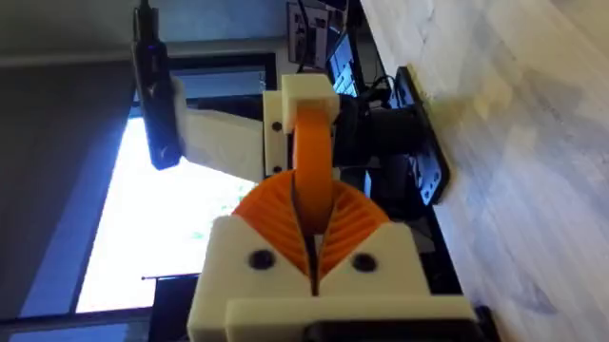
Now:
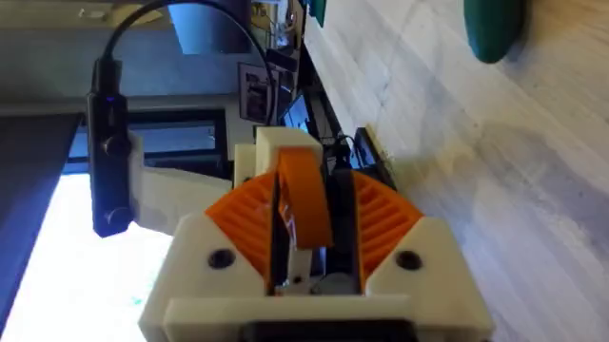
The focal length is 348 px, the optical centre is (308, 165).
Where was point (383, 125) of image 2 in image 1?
[424, 64]
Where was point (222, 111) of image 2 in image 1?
[272, 55]
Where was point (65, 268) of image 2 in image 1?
[136, 201]
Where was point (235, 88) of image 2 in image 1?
[284, 31]
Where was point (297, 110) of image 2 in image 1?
[342, 51]
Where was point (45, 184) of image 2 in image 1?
[114, 126]
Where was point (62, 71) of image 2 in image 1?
[122, 18]
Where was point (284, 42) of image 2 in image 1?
out of view
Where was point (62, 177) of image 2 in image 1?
[129, 120]
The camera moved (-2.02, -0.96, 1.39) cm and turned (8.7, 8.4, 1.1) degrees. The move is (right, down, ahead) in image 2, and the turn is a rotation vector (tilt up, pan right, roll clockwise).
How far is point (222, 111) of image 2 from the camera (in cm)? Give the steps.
In image 1: (272, 55)
Lens distortion: small
Without the rotation = (272, 55) rotated by (-8.7, -8.4, -1.1) degrees = (220, 110)
Parallax in x = 220 - 222 = -2 px, too small to triangulate
Depth ≈ 261.7 cm
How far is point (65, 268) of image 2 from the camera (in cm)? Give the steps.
In image 1: (136, 201)
Lens distortion: small
Without the rotation = (136, 201) rotated by (-8.7, -8.4, -1.1) degrees = (62, 266)
Parallax in x = 62 - 65 = -3 px, too small to triangulate
Depth ≈ 193.8 cm
